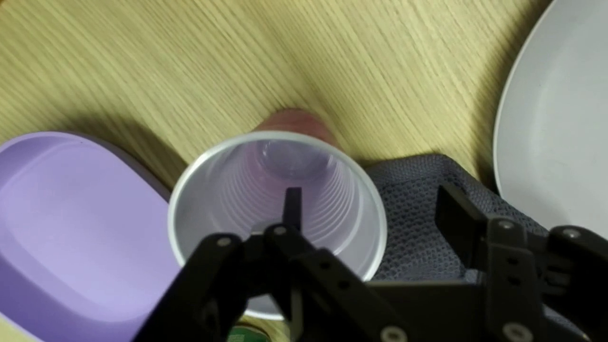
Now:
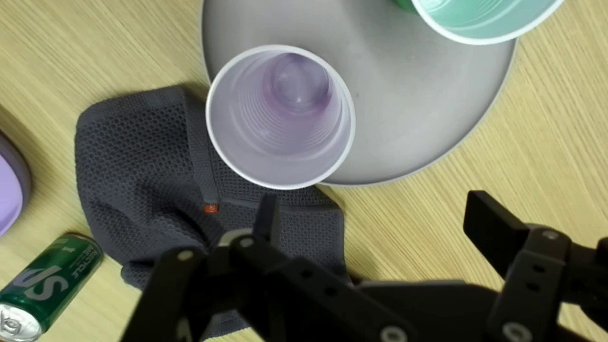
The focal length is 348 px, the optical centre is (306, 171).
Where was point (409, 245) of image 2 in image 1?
out of view
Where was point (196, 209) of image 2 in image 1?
hidden
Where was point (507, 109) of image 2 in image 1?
out of view
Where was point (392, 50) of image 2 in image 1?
out of view
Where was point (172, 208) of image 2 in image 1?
hidden
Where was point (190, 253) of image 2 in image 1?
on the gripper
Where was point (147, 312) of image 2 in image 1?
on the gripper
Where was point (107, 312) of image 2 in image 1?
out of view
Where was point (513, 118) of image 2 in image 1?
out of view
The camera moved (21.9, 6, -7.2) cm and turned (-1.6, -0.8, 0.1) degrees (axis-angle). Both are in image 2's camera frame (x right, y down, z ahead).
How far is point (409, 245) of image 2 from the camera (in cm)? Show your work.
In image 1: out of view, so can't triangulate
Depth by eye ≈ 38.2 cm
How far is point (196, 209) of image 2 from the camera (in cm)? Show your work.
In image 1: hidden, so can't triangulate
Depth by eye ≈ 37.0 cm
